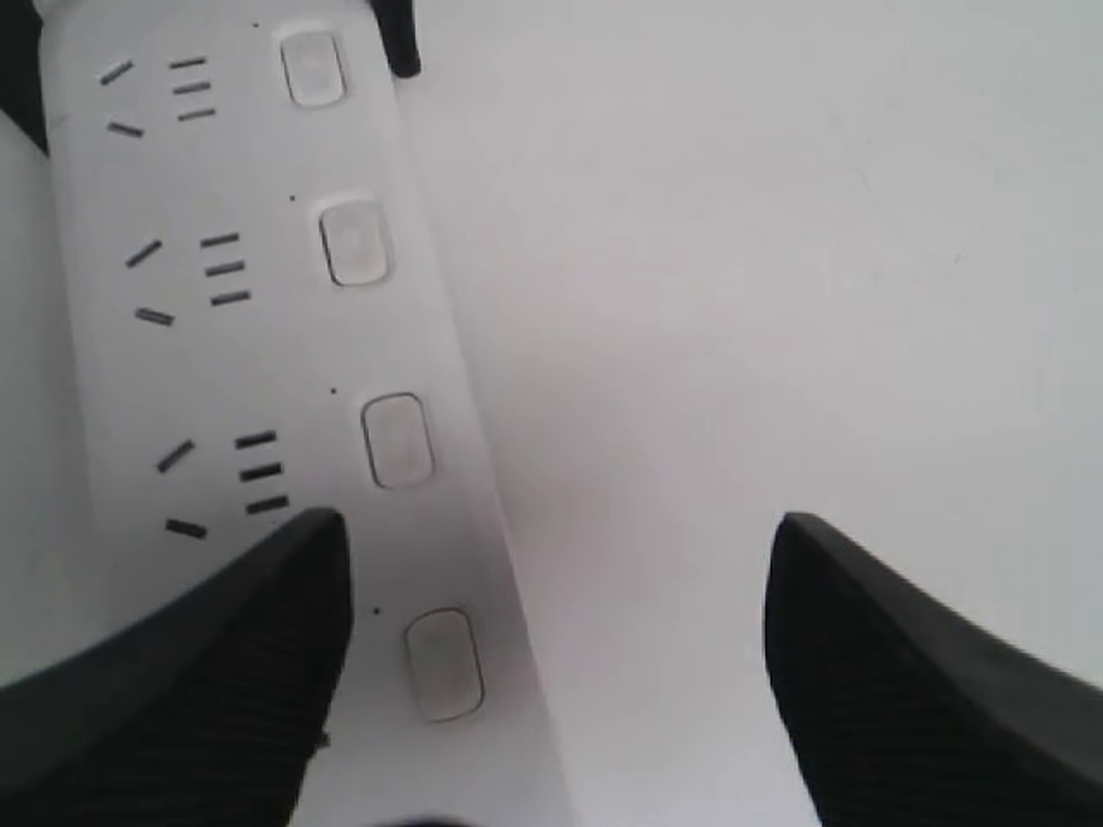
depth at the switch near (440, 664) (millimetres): 148
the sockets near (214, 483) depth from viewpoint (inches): 6
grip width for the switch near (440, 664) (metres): 0.01
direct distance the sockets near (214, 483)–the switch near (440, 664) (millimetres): 52
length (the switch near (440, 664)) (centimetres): 2
